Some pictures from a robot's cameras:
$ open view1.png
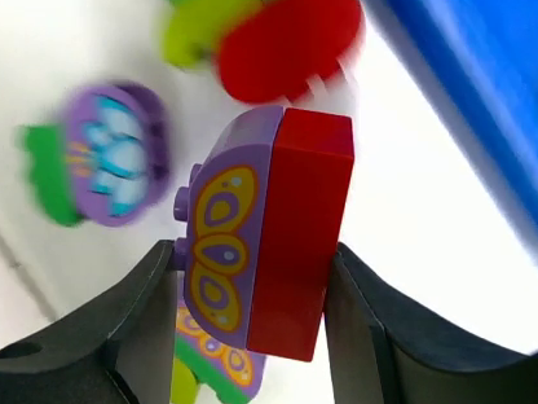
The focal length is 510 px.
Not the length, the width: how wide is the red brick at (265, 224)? 1.8 centimetres.
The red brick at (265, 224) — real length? 6.8 centimetres.
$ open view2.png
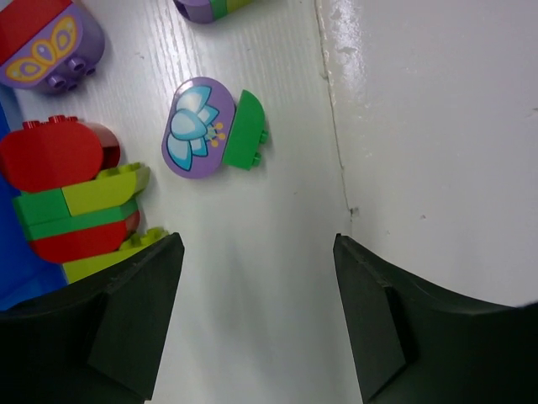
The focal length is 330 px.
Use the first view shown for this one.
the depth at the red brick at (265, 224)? 12.4 centimetres.
